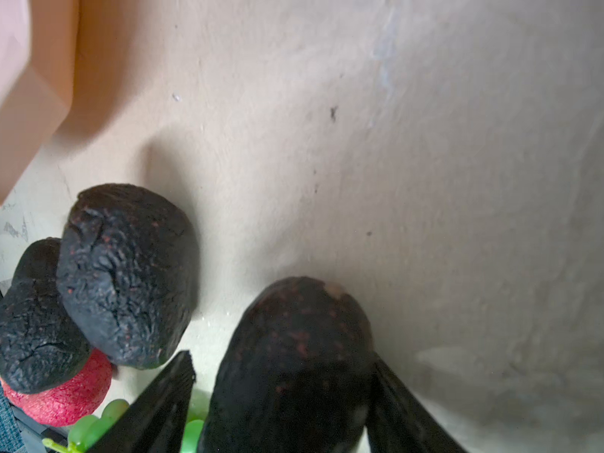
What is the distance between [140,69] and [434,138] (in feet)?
0.409

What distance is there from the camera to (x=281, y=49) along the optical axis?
3.35 inches

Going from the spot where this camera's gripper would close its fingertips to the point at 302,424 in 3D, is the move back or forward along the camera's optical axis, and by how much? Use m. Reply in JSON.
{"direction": "back", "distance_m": 0.023}

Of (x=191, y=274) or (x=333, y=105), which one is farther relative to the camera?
(x=191, y=274)

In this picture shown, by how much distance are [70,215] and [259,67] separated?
93mm

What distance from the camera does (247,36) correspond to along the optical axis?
8.8 cm

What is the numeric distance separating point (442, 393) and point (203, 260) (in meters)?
0.111

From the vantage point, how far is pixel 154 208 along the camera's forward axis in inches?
4.14

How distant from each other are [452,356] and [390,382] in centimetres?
2.5

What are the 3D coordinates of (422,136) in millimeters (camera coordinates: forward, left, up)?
(77, -34, 24)

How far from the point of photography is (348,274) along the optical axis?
9.7 cm

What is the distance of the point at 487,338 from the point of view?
8.5 centimetres

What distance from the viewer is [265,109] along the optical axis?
0.092m

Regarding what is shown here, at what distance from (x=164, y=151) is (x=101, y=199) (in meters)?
0.036

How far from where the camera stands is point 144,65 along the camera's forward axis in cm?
10.8

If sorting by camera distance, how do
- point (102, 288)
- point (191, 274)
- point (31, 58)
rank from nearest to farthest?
point (31, 58) < point (102, 288) < point (191, 274)

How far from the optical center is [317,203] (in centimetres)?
9.5

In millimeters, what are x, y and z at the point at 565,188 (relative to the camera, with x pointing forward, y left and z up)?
(69, -64, 9)

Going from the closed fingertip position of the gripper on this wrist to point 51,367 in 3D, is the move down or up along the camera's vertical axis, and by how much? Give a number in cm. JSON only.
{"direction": "down", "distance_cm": 3.0}

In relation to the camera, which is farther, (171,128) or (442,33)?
(171,128)

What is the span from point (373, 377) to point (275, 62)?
0.103 m

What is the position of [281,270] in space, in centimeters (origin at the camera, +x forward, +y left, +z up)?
(10.9, 1.0, -1.7)

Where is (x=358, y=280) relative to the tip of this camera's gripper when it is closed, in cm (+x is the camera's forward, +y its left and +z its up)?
(0.2, -3.1, 3.1)

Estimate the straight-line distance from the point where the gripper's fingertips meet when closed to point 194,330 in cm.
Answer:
7.4

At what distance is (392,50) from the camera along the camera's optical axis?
2.94 inches

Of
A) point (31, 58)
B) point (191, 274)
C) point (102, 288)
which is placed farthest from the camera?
point (191, 274)
